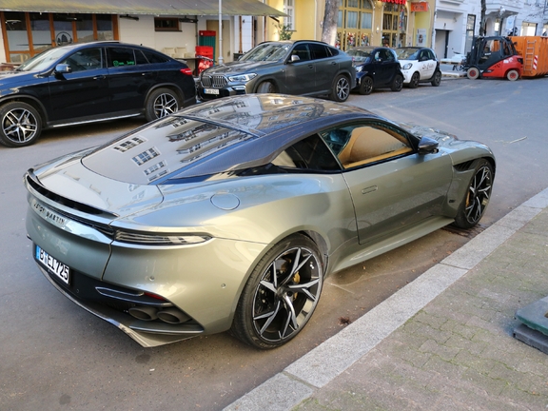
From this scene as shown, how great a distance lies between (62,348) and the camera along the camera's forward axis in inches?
134

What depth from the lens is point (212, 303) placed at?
2954mm

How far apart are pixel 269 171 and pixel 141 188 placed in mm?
819

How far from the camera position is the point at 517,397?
281 centimetres

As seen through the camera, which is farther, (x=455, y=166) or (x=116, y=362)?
(x=455, y=166)

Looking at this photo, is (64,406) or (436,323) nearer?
(64,406)

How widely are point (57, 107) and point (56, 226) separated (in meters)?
6.86

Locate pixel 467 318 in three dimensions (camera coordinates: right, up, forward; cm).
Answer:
(133, -77, 361)

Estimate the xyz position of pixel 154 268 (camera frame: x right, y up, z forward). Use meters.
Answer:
(-0.63, -0.34, 2.82)

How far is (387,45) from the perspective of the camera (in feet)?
110

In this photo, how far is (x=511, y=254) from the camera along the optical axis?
470cm

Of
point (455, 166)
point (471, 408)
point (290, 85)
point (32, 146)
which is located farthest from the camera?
point (290, 85)

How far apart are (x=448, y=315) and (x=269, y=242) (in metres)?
1.45

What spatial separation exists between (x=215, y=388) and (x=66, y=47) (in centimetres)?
845

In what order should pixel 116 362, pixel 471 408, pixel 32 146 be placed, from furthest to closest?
pixel 32 146 → pixel 116 362 → pixel 471 408

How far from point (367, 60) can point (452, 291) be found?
584 inches

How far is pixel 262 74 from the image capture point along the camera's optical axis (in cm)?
1238

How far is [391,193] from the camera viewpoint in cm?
419

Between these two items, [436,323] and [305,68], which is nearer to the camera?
[436,323]

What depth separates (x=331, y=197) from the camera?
3643mm

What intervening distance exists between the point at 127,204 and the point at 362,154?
1.99 meters

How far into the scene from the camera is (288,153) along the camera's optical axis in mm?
3606

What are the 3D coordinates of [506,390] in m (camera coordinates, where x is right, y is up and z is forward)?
(1.27, -1.01, 2.87)
